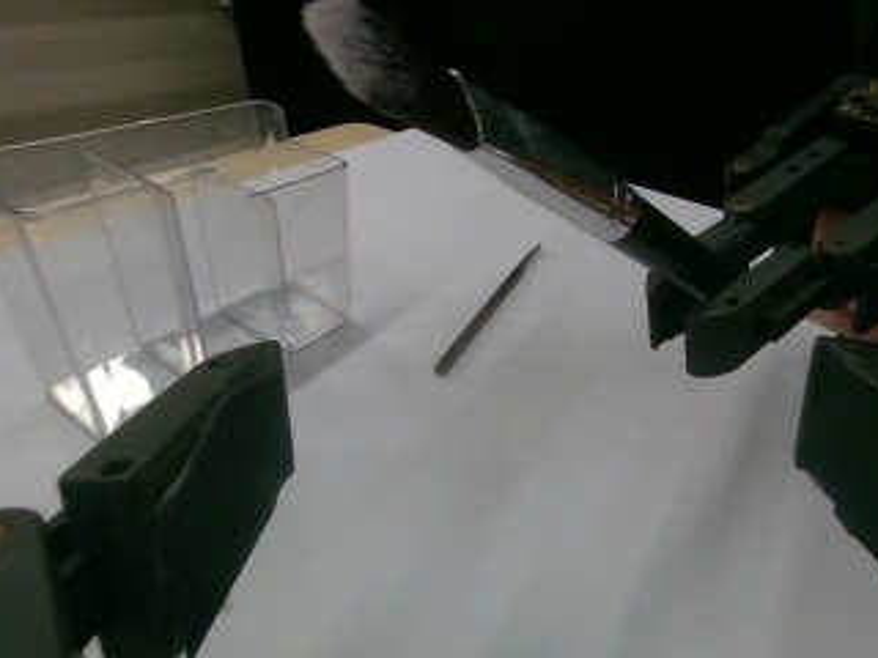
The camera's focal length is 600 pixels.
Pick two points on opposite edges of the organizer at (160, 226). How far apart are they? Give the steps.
True size ≈ 13.7 cm
Edges: (6, 305), (342, 162)
Size in the image = sqrt((342 - 6)^2 + (305 - 162)^2) = 365 px
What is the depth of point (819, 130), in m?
0.199
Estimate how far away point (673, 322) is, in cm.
16.9
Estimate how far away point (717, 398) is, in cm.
29.0
